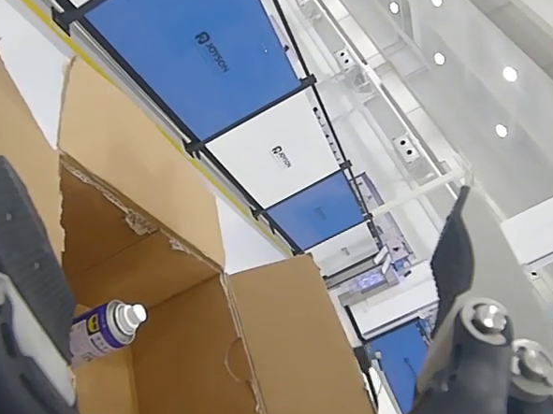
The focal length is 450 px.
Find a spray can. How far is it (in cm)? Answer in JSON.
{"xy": [106, 328], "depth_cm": 40.8}
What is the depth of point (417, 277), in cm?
622.6
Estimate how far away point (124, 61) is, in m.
2.837
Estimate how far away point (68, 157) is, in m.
0.366
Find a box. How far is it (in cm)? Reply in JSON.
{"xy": [235, 365], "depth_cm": 50.9}
